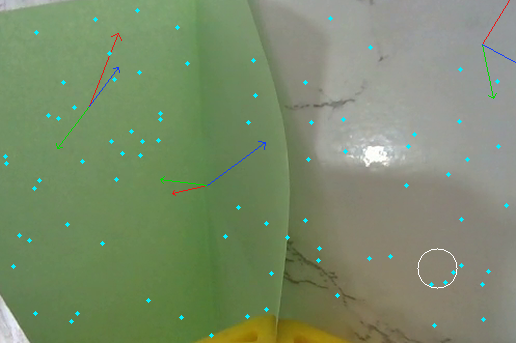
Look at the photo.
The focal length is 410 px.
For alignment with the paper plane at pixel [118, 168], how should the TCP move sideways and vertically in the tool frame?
Left 39 mm / up 33 mm
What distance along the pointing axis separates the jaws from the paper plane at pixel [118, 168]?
~23 mm
